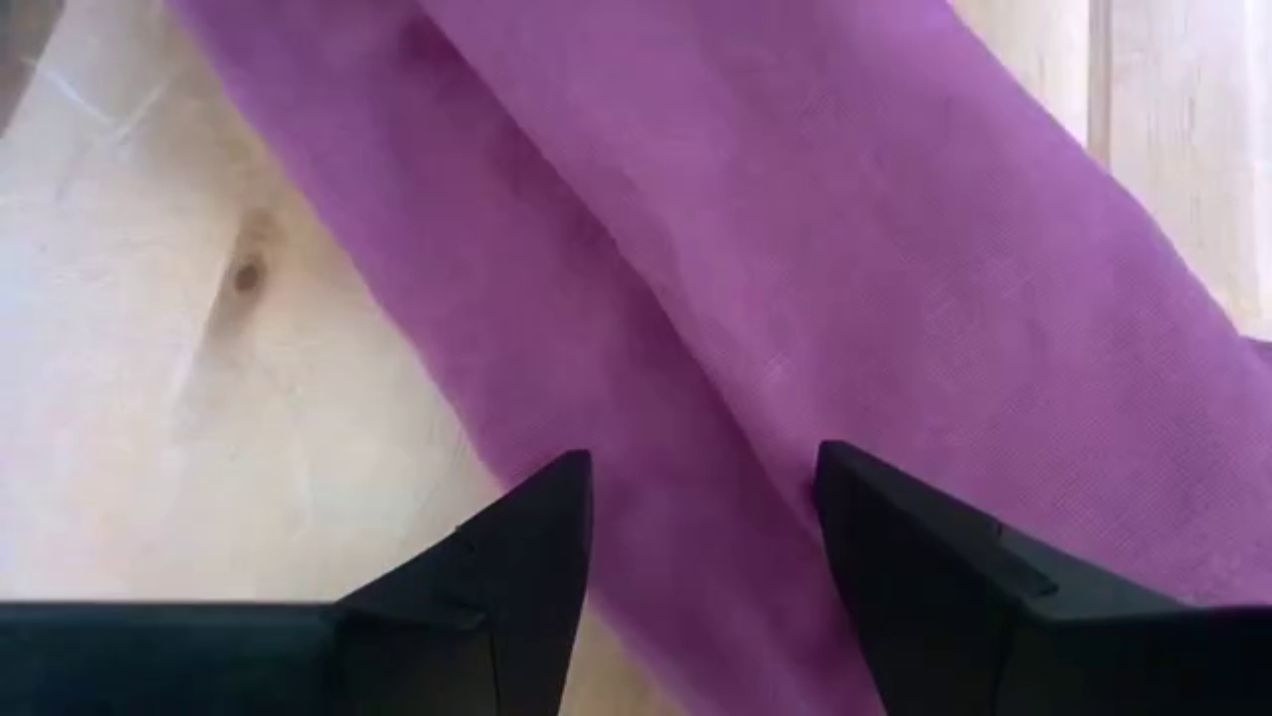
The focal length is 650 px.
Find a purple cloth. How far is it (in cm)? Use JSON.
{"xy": [730, 231], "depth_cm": 12.7}
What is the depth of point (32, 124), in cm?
12.3
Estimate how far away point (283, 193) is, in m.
0.13
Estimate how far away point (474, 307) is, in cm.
12.6
